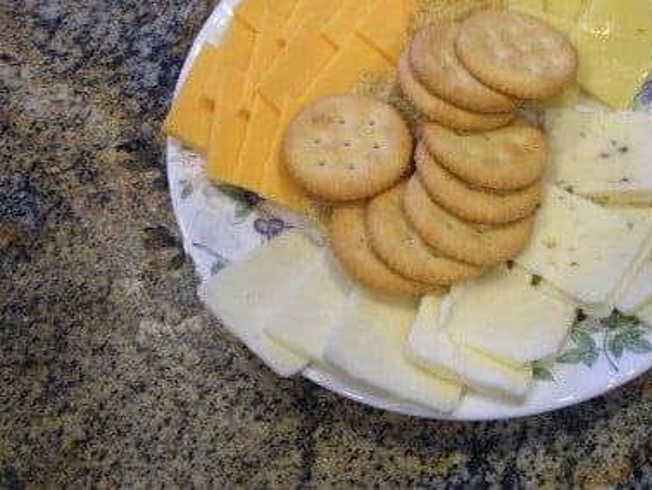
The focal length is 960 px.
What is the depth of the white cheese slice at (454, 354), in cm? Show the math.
Endpoints: (415, 315), (523, 397)
Physical size ≈ 4.6 cm
Size in the image = √((523 − 415)² + (397 − 315)²) = 136 px
Depth = focal length × physical size / size in the image = 960 × 4.6 / 136 = 32.5 cm
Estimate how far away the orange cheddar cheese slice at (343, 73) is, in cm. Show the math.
Endpoints: (301, 100), (396, 62)
Physical size ≈ 4.1 cm
Size in the image = √((396 − 301)² + (100 − 62)²) = 102 px
Depth = focal length × physical size / size in the image = 960 × 4.1 / 102 = 38.6 cm
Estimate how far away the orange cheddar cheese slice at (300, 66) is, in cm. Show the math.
Endpoints: (322, 25), (264, 102)
Physical size ≈ 3.9 cm
Size in the image = √((322 − 264)² + (102 − 25)²) = 96 px
Depth = focal length × physical size / size in the image = 960 × 3.9 / 96 = 39.0 cm
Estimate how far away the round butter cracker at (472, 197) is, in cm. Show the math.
Endpoints: (413, 157), (540, 201)
Physical size ≈ 4.7 cm
Size in the image = √((540 − 413)² + (201 − 157)²) = 134 px
Depth = focal length × physical size / size in the image = 960 × 4.7 / 134 = 33.7 cm
